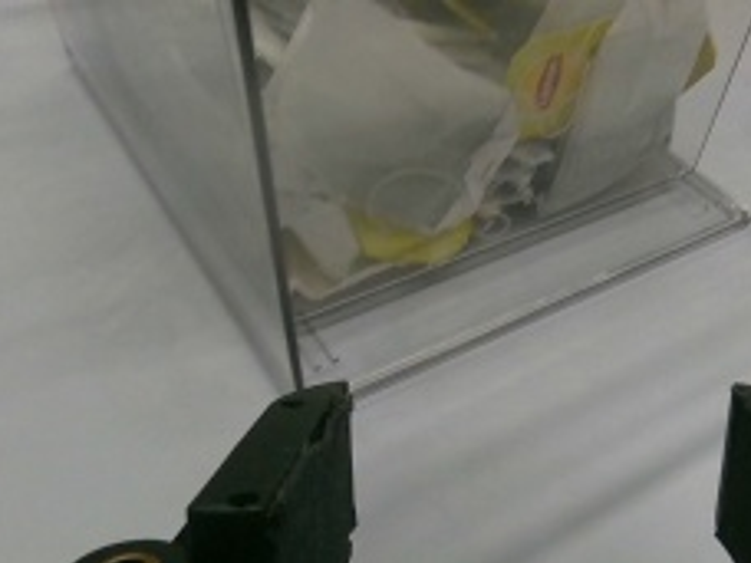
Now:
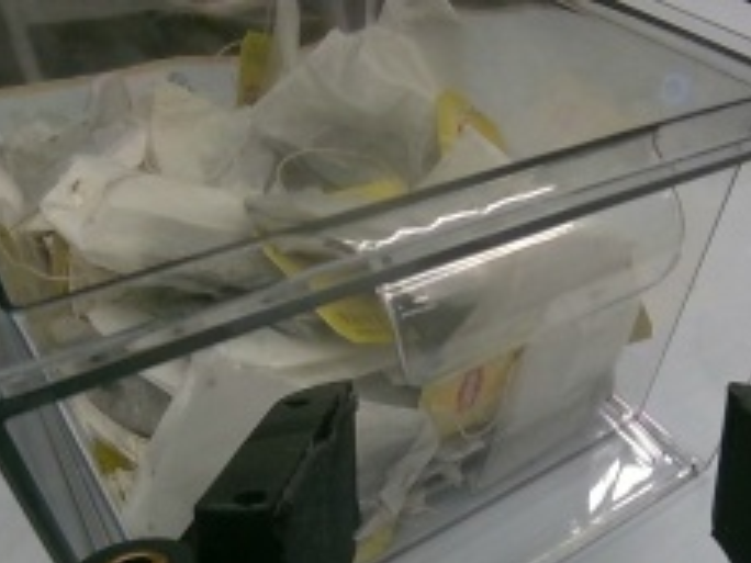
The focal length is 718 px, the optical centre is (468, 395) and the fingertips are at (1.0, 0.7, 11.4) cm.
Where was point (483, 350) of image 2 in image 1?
[565, 33]
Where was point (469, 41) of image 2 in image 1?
out of view
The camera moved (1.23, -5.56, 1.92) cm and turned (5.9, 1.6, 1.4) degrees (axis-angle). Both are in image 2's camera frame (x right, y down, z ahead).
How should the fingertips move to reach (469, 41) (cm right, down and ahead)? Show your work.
In image 1: out of view, so can't triangulate
Estimated depth ≈ 21.6 cm
Right of the camera ≈ 0.0 cm
Down from the camera ≈ -10.8 cm
From the fingertips = (right, down, depth) − fingertips = (0.0, -10.8, 21.6) − (1.0, 0.7, 11.4) = (-1.0, -11.5, 10.2) cm
Would closing now pinch that exact spot? no
